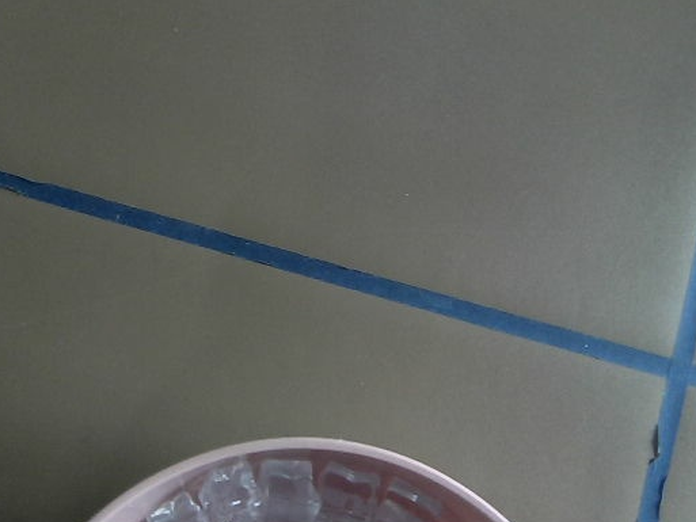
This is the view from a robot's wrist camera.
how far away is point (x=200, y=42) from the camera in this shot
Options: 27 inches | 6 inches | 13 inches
13 inches
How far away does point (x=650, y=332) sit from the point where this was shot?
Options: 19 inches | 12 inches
12 inches
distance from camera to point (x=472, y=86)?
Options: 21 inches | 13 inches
13 inches
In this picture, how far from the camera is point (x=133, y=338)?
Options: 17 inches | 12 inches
12 inches
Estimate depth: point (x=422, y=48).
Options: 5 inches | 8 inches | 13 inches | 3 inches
13 inches
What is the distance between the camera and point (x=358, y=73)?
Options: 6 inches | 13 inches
13 inches
